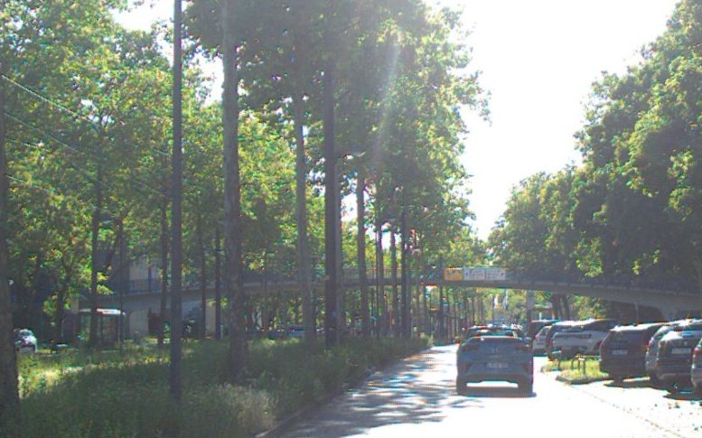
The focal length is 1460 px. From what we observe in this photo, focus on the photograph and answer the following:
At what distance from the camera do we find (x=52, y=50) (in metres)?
46.1

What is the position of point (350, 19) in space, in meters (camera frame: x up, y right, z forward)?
(4.36, 0.00, 34.04)

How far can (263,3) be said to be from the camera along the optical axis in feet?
117

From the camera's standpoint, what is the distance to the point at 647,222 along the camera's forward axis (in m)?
58.5

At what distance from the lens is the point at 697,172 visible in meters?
49.8

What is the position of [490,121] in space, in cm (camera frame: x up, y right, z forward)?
(377, 564, 5905)

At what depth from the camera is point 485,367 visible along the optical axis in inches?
1280

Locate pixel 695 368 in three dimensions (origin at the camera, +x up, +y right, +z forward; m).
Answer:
(-2.67, 6.47, 26.94)

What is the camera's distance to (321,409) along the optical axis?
84.3 feet

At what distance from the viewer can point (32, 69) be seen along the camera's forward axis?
159ft

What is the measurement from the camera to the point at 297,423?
2173 cm

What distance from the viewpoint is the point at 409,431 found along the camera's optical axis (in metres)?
21.2
